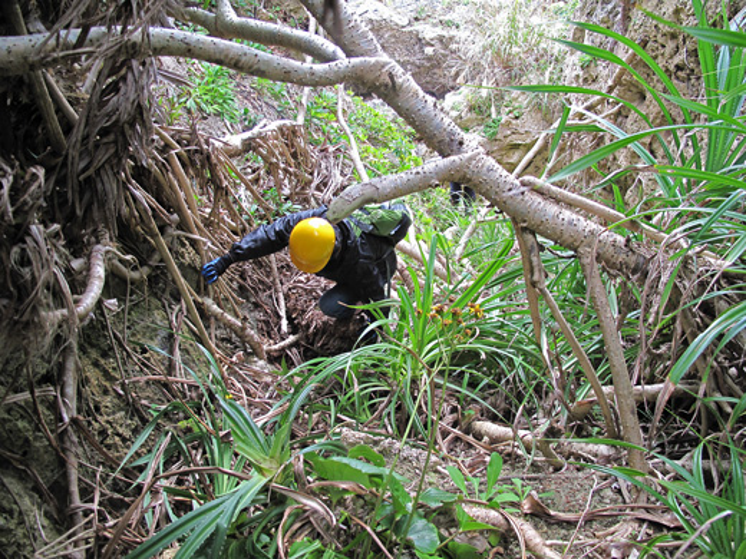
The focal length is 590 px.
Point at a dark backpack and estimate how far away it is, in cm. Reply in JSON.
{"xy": [382, 221], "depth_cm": 297.7}
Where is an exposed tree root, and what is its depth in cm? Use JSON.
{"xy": [616, 357], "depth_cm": 206.6}
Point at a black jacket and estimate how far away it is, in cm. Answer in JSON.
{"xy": [345, 261], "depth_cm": 298.1}
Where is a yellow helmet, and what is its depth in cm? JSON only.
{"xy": [312, 244], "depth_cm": 265.9}
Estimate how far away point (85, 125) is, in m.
1.977
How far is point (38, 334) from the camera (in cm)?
174.8
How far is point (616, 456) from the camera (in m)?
2.210
